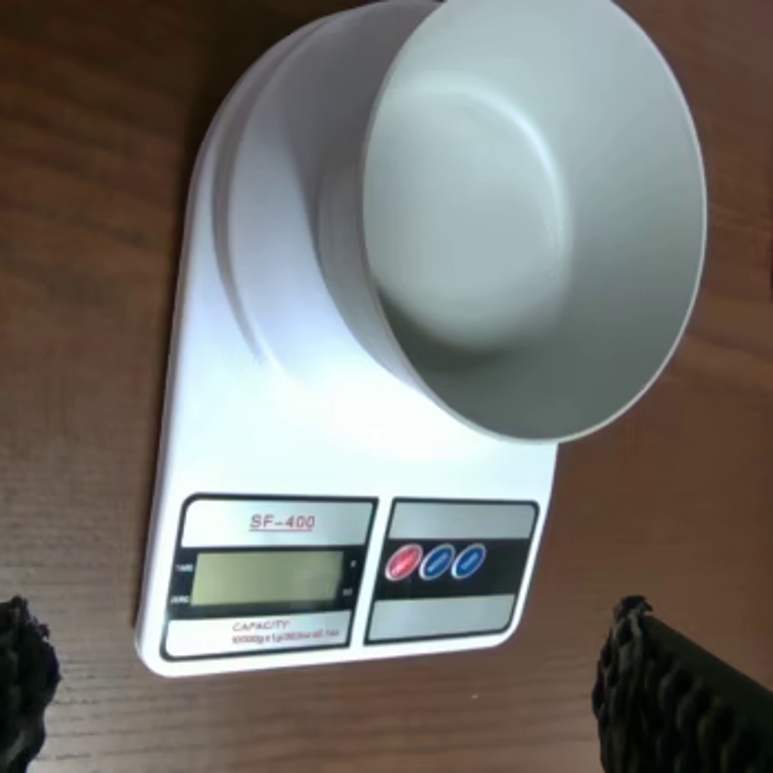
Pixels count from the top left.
[request] How far to go forward till I'm level with the white rectangular scale at [348, 519]?
[reply] 0.129m
[request] What is the forward (approach-axis) distance from the jaw tips to the round button at [437, 563]?
[reply] 0.140m
[request] Checking alignment with the round button at [437, 563]: does the arm go left or right?
[reply] right
[request] sideways offset the white rectangular scale at [348, 519] vs gripper
[reply] 0.006m to the right
